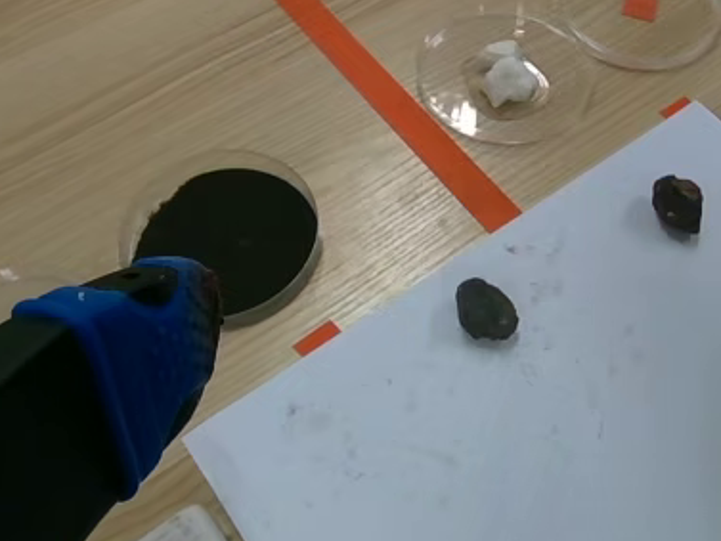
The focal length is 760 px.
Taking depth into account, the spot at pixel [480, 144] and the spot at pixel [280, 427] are 0.169 metres apart.
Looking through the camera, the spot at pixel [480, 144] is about 0.373 metres away.
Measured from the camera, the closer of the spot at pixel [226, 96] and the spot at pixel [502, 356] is the spot at pixel [502, 356].
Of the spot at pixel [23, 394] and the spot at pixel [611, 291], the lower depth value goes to the spot at pixel [23, 394].
